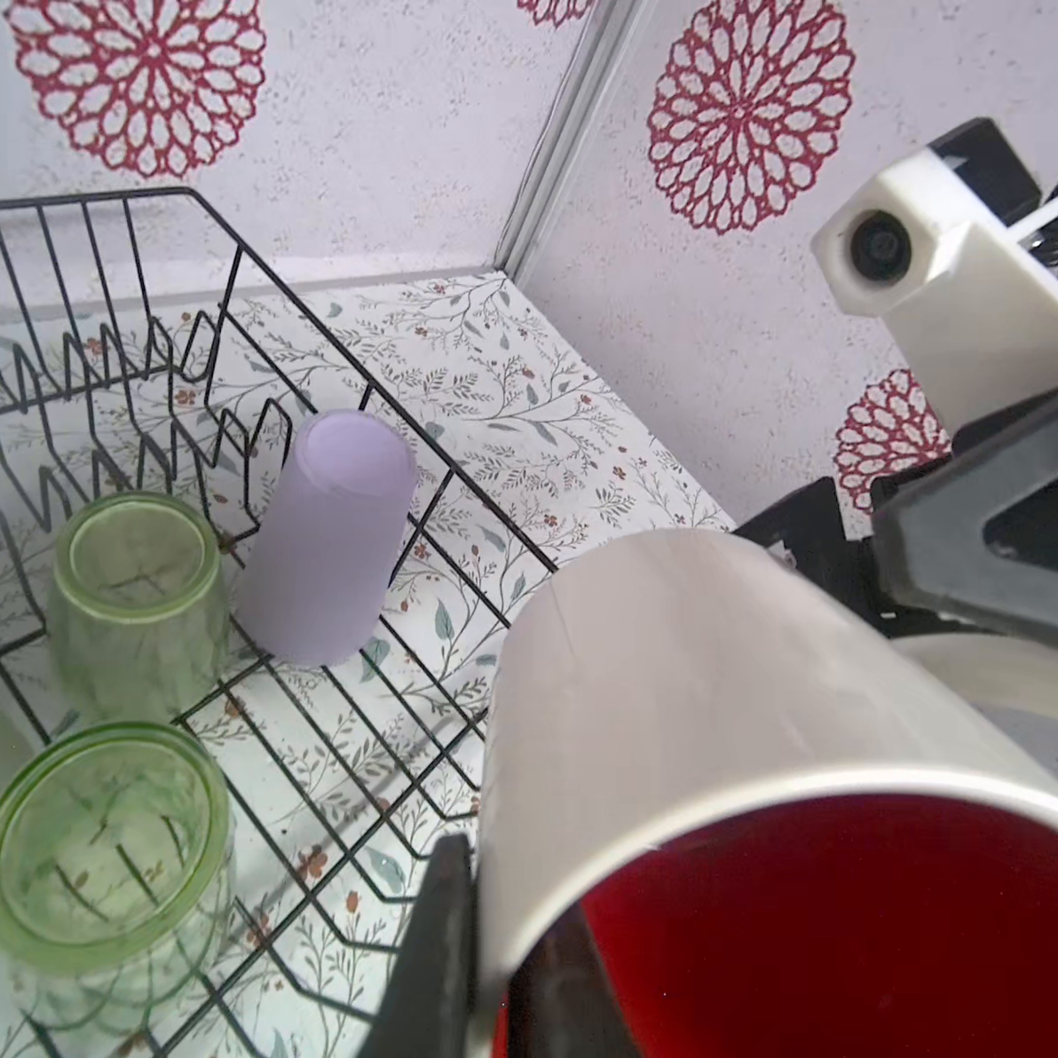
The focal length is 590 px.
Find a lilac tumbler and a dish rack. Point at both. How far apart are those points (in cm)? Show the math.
Lilac tumbler: at (312, 589), depth ≈ 31.0 cm
Dish rack: at (51, 393), depth ≈ 41.5 cm
Offset in the image plane ≈ 24.4 cm
Depth offset = 41.5 - 31.0 = 10.5 cm
Distance = √(offset in the image plane² + depth offset²) = √(24.4² + 10.5²) = 26.6 cm
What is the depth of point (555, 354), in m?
0.730
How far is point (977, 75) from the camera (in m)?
0.487
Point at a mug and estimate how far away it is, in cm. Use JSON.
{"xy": [792, 734], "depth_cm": 6.6}
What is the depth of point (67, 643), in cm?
25.9
